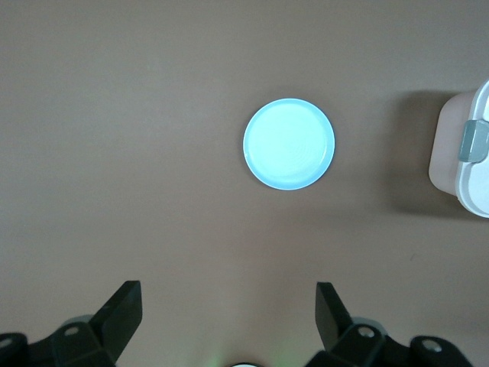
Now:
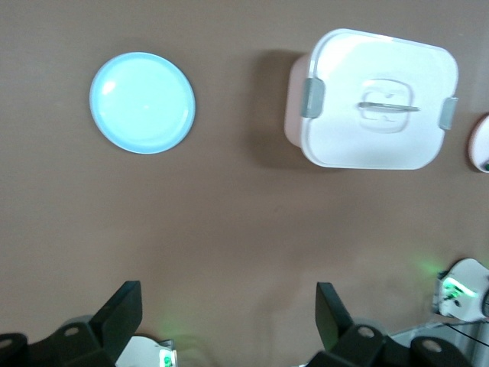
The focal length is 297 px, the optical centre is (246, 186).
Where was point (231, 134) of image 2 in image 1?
[368, 175]
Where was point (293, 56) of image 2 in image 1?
[444, 96]
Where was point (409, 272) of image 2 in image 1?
out of view
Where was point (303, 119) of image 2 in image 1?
[462, 164]
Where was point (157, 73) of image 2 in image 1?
[302, 116]
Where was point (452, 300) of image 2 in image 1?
out of view
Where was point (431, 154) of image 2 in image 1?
out of view
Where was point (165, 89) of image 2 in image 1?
[308, 131]
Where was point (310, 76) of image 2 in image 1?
[474, 117]
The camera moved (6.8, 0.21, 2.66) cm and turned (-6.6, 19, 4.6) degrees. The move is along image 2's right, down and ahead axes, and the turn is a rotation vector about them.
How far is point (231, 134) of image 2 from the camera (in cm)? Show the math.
In image 1: (368, 175)
Lens distortion: small
Without the rotation = (368, 175) rotated by (6.6, -19, -4.6) degrees = (262, 137)
Disparity in x = 262 - 231 = 31 px
Pixels from centre = 262 - 246 = 16 px
Depth = (focal length * move right - pixels from centre * move ahead) / disparity = (297 * 6.8 - 16 * 2.66) / 31 = (2019.6 - 42.56) / 31 = 1977.04 / 31 = 63.8 cm
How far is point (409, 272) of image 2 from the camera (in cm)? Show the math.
In image 1: out of view, so can't triangulate
Depth: about 91.8 cm
